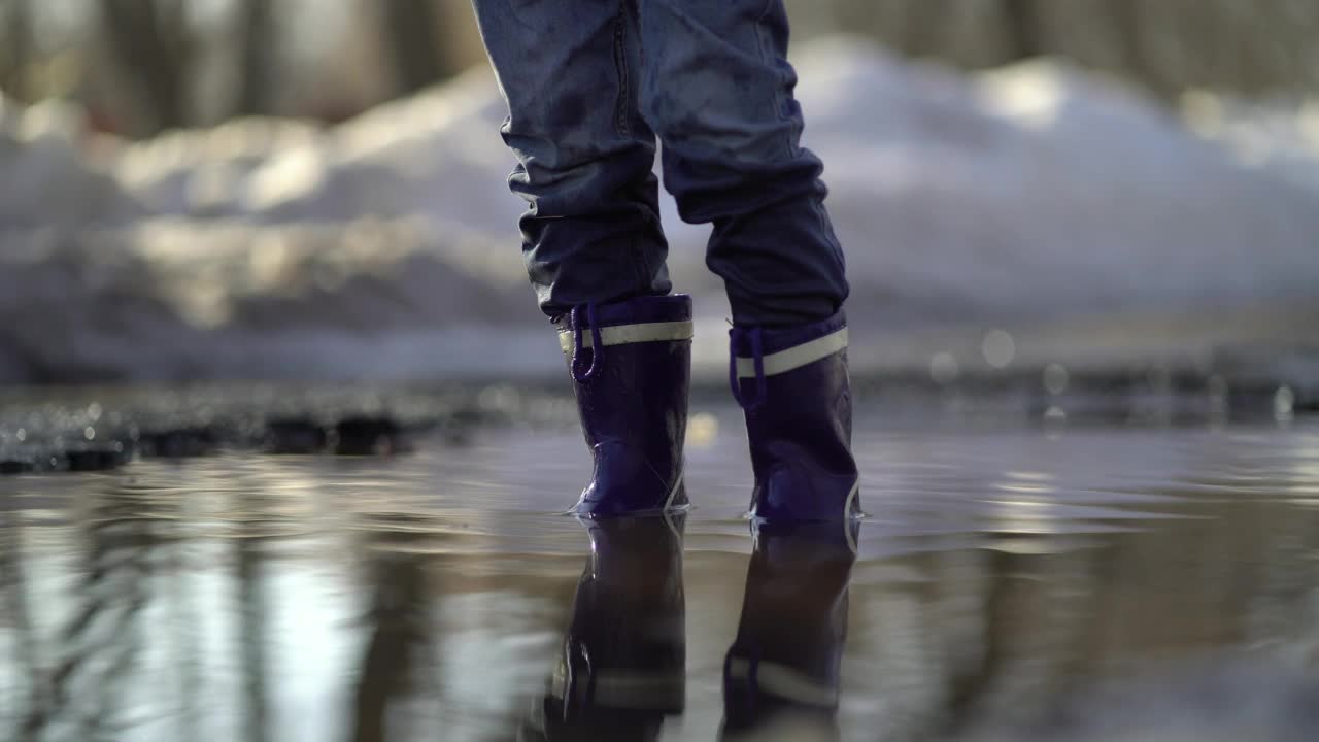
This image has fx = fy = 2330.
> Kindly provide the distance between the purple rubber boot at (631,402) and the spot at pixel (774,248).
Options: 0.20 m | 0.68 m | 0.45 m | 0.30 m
0.20 m
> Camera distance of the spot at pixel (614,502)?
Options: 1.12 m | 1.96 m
1.96 m
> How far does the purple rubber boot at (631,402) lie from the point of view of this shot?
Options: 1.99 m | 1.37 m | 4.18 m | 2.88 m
1.99 m
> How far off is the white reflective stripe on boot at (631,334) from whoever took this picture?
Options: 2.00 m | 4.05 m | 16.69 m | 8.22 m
2.00 m
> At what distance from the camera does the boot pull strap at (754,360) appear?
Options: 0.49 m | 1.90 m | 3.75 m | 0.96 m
1.90 m
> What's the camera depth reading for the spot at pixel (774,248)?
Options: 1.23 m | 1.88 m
1.88 m
